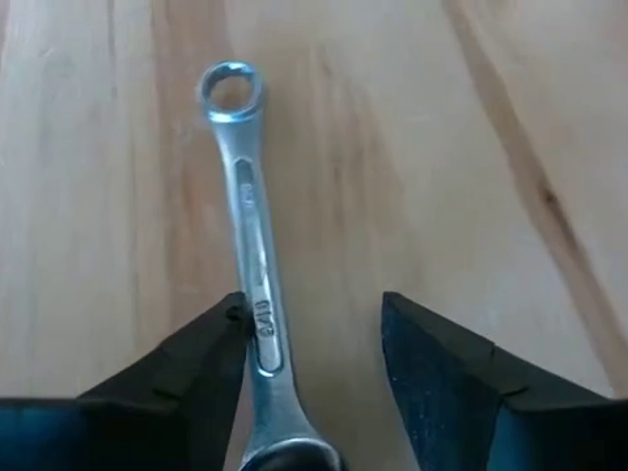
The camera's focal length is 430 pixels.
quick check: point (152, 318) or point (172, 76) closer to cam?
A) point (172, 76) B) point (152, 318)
B)
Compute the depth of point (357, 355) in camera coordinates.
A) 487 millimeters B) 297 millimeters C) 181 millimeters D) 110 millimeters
D)
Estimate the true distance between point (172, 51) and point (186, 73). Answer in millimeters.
13 millimeters
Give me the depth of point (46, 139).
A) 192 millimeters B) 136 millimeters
B)
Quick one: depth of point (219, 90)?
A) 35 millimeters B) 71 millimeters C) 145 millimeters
C)
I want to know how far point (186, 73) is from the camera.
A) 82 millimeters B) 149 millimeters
B)
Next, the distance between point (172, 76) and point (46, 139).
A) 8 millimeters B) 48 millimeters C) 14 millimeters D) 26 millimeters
B)
